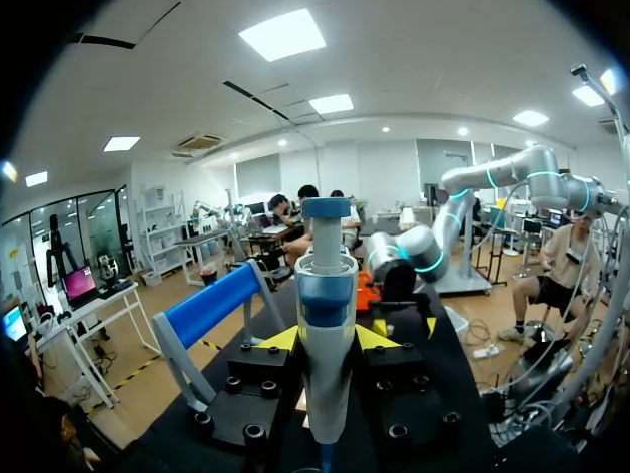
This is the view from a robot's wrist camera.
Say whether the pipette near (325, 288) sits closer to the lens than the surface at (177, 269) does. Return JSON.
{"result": true}
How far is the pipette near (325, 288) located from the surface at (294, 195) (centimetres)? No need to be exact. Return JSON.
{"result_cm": 579}
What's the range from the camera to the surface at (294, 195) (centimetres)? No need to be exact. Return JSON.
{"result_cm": 572}
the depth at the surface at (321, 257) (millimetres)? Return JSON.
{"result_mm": 84}
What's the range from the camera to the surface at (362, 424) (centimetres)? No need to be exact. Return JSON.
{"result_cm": 28}
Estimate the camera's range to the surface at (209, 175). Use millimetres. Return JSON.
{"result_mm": 5331}
